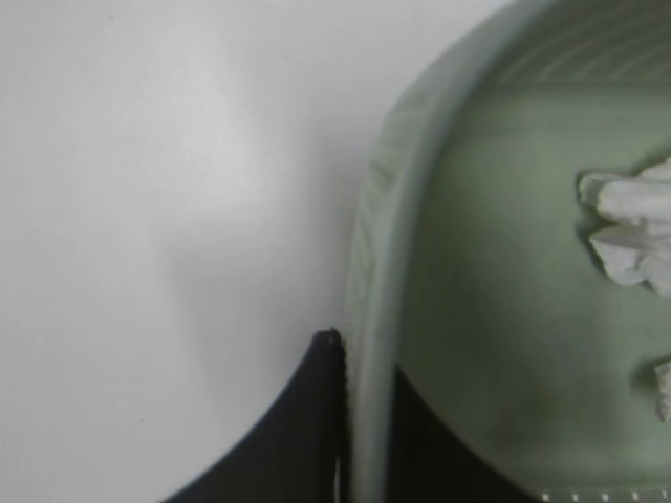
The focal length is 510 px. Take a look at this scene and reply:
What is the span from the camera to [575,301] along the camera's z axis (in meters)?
0.194

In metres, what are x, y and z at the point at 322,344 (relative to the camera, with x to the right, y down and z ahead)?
(-0.003, 0.023, 0.109)

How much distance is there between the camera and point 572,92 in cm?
18.3

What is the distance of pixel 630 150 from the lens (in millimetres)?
186

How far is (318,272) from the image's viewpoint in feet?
0.749

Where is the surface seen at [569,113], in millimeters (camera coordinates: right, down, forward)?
(83, -43, 184)

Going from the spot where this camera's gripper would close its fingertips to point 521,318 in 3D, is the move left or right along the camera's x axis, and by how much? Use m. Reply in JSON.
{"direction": "right", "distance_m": 0.067}

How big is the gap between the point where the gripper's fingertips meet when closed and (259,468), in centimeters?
5.4

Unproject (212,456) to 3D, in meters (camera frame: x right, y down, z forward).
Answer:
(-0.057, 0.102, 0.239)

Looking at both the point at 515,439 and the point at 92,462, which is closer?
the point at 515,439

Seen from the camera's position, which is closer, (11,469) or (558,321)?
(558,321)

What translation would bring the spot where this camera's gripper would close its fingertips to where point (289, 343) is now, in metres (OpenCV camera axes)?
(-0.023, 0.017, 0.112)

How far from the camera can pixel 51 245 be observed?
0.705 ft

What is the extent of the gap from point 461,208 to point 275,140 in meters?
0.082

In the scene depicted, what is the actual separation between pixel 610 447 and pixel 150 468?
19.6 centimetres

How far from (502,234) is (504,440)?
81mm

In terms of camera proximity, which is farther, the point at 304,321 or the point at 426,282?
the point at 304,321

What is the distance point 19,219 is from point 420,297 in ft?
0.538

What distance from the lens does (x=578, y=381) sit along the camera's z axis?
199 mm

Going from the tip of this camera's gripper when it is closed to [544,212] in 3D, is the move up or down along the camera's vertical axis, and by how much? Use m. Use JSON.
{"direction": "up", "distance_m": 0.040}

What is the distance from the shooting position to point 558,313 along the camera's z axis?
19.4 centimetres

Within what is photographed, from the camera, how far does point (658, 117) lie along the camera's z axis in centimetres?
18.5

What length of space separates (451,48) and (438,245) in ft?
0.263

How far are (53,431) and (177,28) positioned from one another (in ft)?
0.592

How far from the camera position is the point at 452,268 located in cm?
19.0
